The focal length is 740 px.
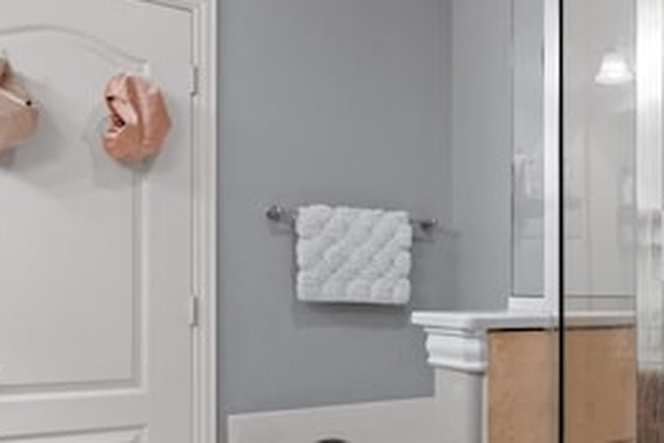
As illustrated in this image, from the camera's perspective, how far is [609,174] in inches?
49.6

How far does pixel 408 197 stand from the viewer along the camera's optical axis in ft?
9.37

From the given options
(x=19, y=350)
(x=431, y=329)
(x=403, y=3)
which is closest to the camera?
(x=431, y=329)

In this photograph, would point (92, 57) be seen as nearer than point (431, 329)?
No

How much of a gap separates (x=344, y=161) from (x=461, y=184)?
46 cm

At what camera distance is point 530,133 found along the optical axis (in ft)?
6.46

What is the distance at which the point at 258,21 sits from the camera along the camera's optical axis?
8.90ft

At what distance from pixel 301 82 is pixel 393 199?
50 centimetres

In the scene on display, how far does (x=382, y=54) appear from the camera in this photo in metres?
2.88

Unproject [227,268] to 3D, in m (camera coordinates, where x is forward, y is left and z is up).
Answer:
(2.56, 0.31, -0.16)

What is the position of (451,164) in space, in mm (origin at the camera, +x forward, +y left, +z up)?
(2943, -479, 221)

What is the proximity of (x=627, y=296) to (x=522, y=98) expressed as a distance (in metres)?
1.04

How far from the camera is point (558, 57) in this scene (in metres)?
1.44

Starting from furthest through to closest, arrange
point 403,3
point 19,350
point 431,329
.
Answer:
point 403,3
point 19,350
point 431,329

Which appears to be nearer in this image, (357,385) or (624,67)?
(624,67)

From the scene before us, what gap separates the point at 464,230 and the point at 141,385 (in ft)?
4.10

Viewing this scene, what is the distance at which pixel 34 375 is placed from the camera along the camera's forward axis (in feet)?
7.57

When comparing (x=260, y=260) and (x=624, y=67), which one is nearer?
(x=624, y=67)

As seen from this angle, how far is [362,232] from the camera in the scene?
268 cm

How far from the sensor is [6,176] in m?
2.34

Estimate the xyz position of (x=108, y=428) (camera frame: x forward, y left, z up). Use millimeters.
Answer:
(2351, 637, -624)

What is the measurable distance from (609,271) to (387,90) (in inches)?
69.6

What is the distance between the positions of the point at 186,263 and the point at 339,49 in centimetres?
94
